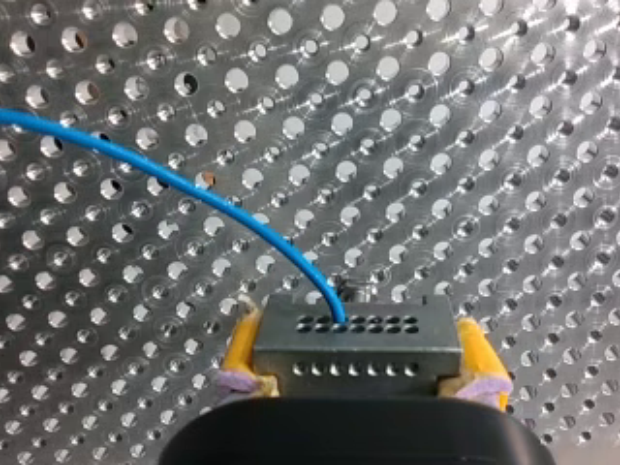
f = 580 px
The point at (146, 214) or the grey connector @ (355, 359), farther from camera?

point at (146, 214)

How far is the point at (198, 88) from where the picture was taken? Give it in centimeters. Digits only.

23.8

I'm wondering how far the grey connector @ (355, 359) is from the point at (115, 121). Give it in centimeters. Digits only.

16.9

